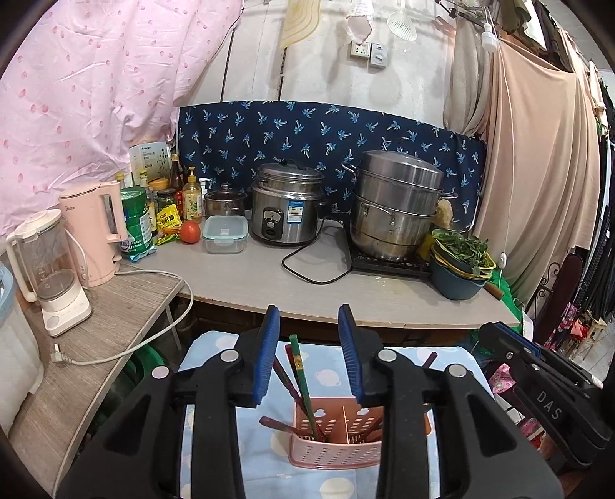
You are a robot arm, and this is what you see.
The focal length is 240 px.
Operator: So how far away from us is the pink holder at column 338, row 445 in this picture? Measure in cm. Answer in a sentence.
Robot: Looking through the camera, the pink holder at column 338, row 445 is about 18.3 centimetres away.
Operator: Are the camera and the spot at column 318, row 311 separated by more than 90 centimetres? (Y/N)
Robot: N
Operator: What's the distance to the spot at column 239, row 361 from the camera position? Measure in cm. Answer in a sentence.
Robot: Measured from the camera, the spot at column 239, row 361 is 7.5 centimetres away.
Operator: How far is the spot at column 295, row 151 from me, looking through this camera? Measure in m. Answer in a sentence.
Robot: The distance between the lens and the spot at column 295, row 151 is 0.935 metres.
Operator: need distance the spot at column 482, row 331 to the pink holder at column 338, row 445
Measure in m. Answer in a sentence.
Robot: The estimated distance from the pink holder at column 338, row 445 to the spot at column 482, row 331 is 0.182 metres.
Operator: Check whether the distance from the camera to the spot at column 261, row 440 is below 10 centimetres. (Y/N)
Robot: N
